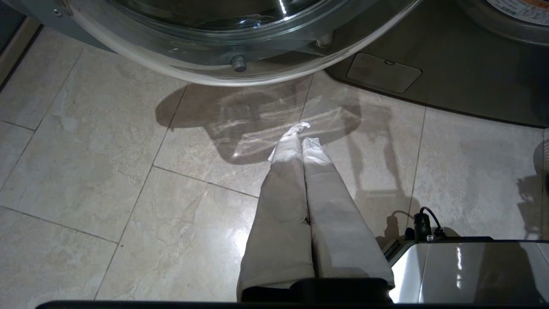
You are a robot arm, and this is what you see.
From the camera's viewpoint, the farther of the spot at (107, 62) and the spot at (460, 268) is the spot at (107, 62).
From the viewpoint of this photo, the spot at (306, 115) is 794mm away.
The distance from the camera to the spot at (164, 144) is 762mm.
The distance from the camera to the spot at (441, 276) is 443mm.
